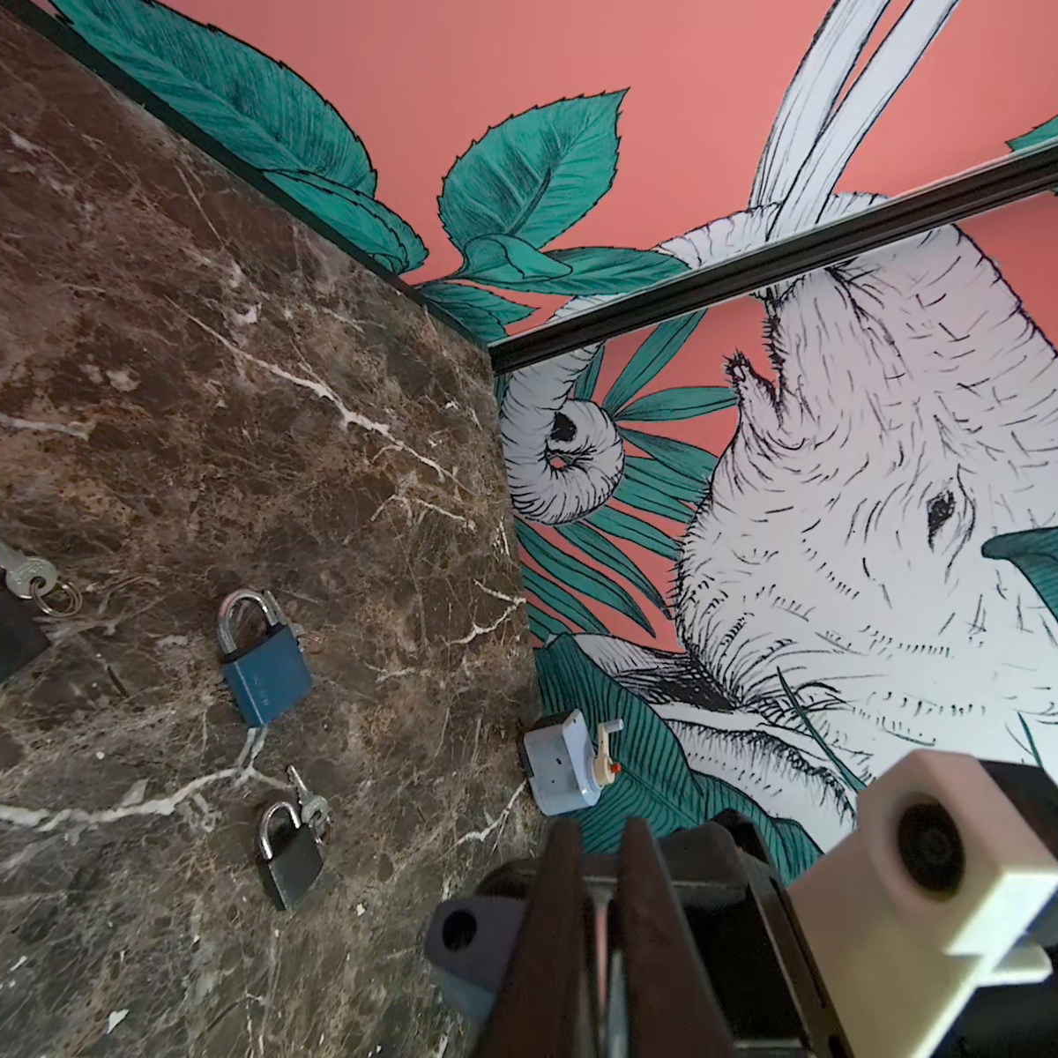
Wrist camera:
[request] To centre the dark blue padlock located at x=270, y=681 by trimming the frame, which side should I trim, right or left?
[reply] right
[request] If the image is split into two equal columns numbered 0 and 1 from the right, which holds the dark blue padlock, column 1 or column 0?
[reply] column 1
